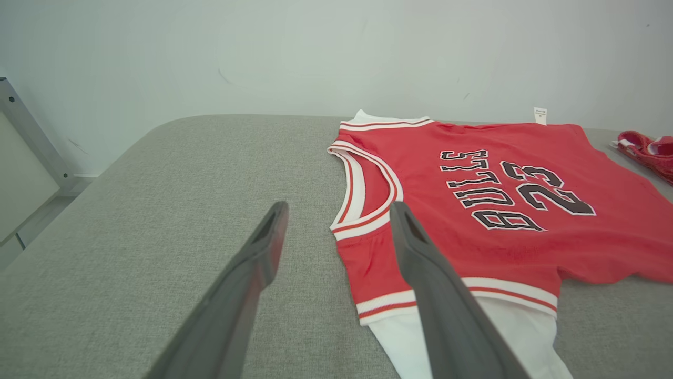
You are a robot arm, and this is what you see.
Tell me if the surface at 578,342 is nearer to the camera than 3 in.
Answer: No.
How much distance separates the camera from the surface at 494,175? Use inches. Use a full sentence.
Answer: The depth of the surface at 494,175 is 11.7 in.
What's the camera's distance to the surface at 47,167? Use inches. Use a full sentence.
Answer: In camera coordinates, the surface at 47,167 has a depth of 24.3 in.
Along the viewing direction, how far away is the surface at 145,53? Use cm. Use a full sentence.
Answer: Seen from the camera, the surface at 145,53 lies at a depth of 53.0 cm.
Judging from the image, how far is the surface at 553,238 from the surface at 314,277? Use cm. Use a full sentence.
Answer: The distance of the surface at 553,238 from the surface at 314,277 is about 22.0 cm.
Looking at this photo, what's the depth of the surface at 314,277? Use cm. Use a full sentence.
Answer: Measured from the camera, the surface at 314,277 is 20.6 cm away.
